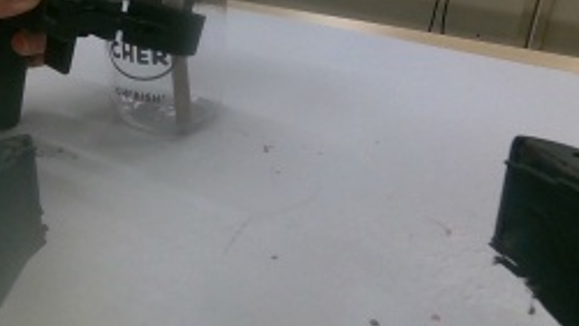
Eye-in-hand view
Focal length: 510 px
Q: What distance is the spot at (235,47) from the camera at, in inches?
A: ~16.8 in.
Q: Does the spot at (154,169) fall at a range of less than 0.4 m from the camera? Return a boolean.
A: True
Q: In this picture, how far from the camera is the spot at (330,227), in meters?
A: ~0.231 m.
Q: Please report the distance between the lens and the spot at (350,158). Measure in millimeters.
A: ~282 mm.
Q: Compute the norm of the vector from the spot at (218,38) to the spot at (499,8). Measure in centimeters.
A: ~134.1 cm.
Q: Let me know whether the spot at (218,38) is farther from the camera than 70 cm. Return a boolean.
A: False
